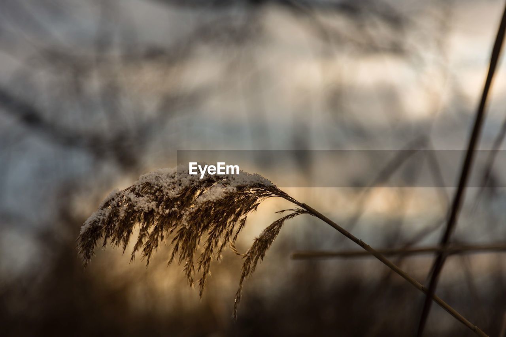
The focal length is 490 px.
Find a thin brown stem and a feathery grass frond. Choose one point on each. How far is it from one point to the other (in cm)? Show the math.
Thin brown stem: at (395, 270), depth: about 42.8 cm
Feathery grass frond: at (204, 224), depth: about 51.1 cm
Offset in the image plane: about 17.6 cm
Depth offset = 51.1 - 42.8 = 8.3 cm
Total distance = sqrt(offset in the image plane^2 + depth offset^2) = sqrt(17.6^2 + 8.3^2) = 19.5 cm
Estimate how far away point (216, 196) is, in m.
0.495
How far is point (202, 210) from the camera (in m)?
0.506
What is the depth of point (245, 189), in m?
0.498
